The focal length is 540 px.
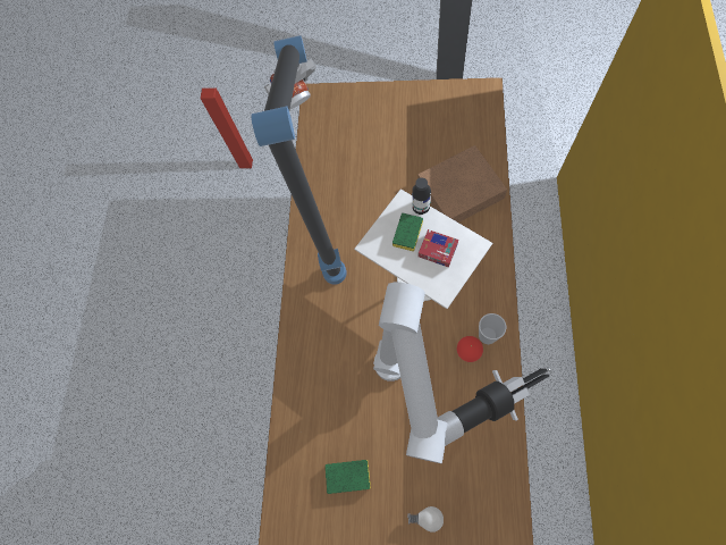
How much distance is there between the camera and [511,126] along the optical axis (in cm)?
258.7

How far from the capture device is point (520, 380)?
3.772ft

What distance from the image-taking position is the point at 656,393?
4.742 feet

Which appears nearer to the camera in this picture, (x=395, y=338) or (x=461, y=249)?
(x=395, y=338)

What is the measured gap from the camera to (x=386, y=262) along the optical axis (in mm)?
1389

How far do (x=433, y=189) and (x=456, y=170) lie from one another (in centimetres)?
9.5

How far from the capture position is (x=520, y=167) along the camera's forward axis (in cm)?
250.5

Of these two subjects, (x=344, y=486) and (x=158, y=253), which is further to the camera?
(x=158, y=253)

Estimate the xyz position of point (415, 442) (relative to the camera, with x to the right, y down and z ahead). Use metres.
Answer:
(0.103, 0.330, 1.047)

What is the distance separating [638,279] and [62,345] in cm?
231.1

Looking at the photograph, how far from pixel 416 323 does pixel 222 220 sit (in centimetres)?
178.7

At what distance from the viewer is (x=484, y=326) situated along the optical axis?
1.53 metres

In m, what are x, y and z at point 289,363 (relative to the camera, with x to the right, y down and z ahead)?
(-0.213, 0.266, 1.565)

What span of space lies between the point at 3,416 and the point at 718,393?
2596mm

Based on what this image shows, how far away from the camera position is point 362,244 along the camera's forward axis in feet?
4.63

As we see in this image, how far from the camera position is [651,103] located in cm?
147.9

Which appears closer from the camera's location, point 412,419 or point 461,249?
point 412,419
